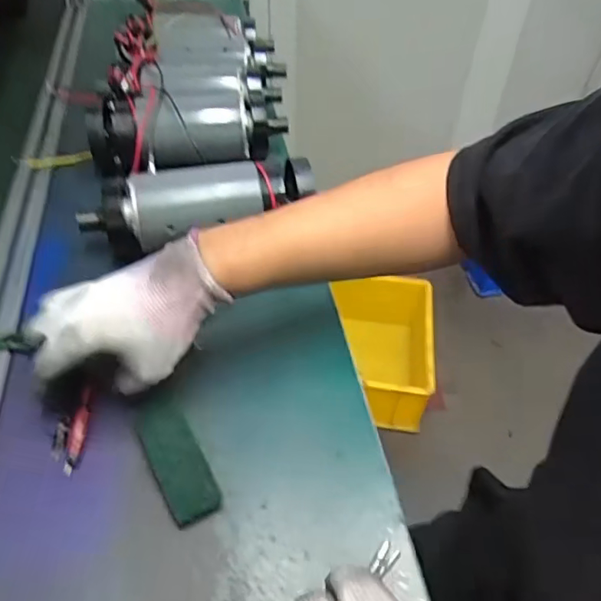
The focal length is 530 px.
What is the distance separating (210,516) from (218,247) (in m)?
0.192

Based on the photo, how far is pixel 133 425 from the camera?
412 mm

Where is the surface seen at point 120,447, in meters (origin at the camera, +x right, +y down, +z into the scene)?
(-0.136, 0.111, 0.403)

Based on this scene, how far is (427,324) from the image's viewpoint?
1.249 metres

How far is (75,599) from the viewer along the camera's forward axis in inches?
13.45

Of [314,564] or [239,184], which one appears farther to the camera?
[239,184]

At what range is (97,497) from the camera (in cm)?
38.3

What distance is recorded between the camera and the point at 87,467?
0.399m

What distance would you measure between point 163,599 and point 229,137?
490 millimetres

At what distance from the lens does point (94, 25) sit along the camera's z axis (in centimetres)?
94.9

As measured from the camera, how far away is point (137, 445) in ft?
1.323

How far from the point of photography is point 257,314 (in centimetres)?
50.4

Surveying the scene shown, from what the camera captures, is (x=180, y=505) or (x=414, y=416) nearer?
(x=180, y=505)

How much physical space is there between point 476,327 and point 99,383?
1012mm

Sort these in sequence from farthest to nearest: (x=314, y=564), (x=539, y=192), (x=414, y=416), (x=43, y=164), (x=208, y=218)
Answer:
(x=414, y=416) → (x=43, y=164) → (x=208, y=218) → (x=314, y=564) → (x=539, y=192)

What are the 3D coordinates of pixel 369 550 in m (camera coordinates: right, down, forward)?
(0.047, 0.172, 0.368)

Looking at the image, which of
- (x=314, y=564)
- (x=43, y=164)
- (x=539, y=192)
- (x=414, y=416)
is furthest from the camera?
(x=414, y=416)

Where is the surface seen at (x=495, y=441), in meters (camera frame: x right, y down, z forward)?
(0.463, 0.334, 1.267)

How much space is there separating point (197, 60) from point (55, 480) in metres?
0.555

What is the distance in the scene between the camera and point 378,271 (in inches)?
17.16

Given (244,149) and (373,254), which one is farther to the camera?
(244,149)

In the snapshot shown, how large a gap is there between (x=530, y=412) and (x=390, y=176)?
3.407ft

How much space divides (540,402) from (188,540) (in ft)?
3.637
